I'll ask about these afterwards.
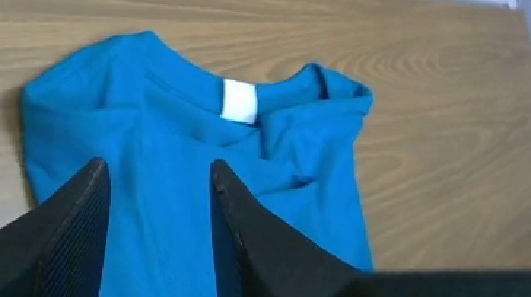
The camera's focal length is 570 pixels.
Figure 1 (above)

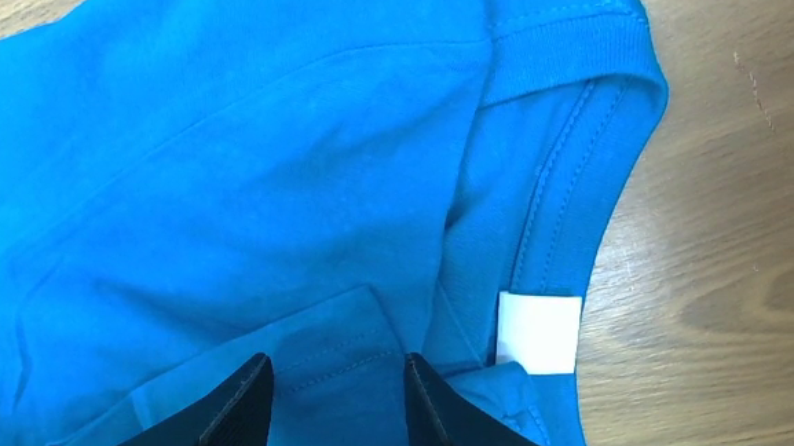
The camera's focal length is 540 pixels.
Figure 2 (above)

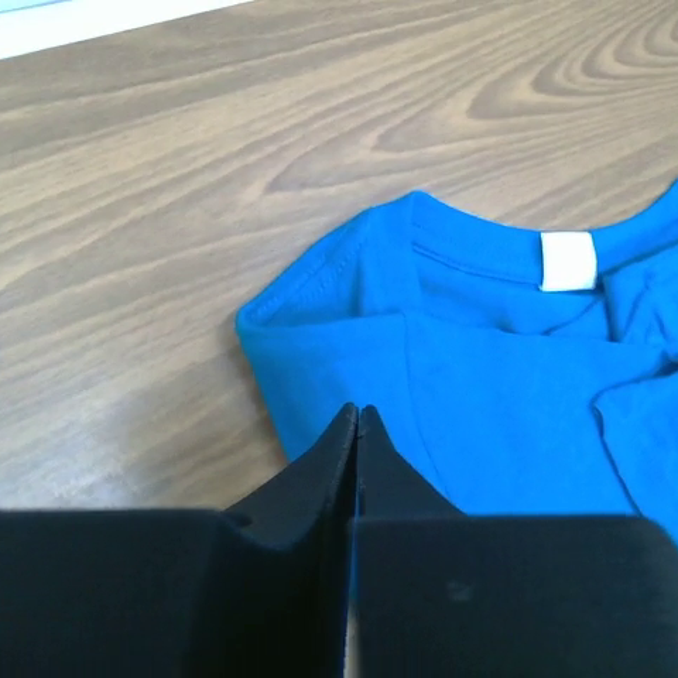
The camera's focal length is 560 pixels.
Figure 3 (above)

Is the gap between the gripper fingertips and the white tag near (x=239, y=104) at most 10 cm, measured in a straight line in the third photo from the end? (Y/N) N.
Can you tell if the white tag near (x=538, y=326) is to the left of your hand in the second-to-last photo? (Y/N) N.
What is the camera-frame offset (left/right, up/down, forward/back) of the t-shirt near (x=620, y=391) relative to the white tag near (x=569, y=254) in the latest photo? 2.1 cm to the right, then 5.7 cm down, then 0.0 cm forward.
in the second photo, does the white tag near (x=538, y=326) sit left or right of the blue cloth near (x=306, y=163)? Right.
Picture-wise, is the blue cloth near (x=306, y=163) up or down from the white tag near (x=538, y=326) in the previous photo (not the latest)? Up.
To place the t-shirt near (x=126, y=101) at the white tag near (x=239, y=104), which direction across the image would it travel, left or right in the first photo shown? Right.
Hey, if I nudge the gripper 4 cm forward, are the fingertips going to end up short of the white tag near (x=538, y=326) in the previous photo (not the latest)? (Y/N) N.
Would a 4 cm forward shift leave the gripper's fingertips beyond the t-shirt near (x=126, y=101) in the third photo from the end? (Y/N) N.
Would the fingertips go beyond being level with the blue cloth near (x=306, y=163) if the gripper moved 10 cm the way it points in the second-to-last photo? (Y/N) Y.
